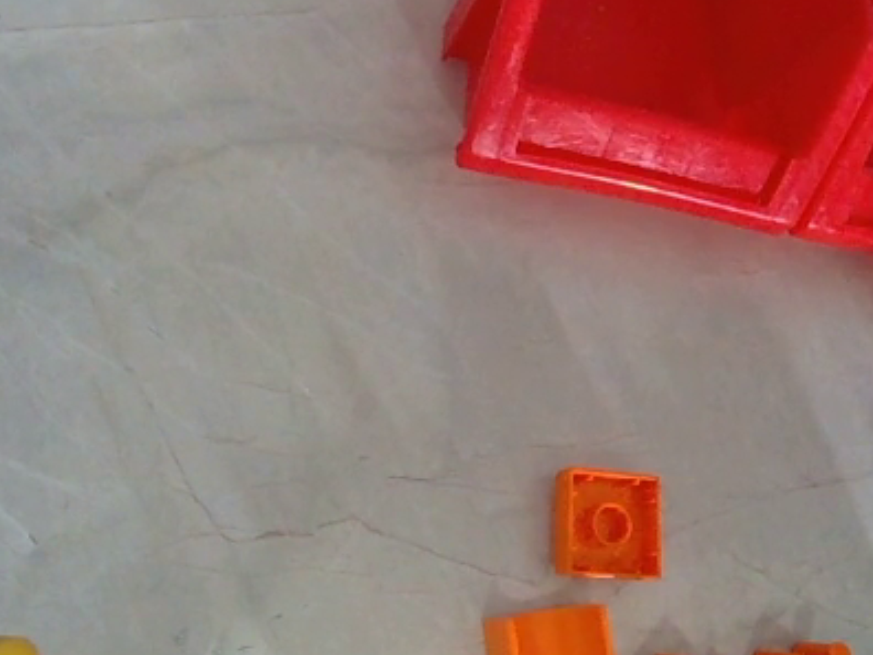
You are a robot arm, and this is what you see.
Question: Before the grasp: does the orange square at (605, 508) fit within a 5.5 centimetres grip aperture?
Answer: Yes

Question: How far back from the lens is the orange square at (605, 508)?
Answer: 262 millimetres

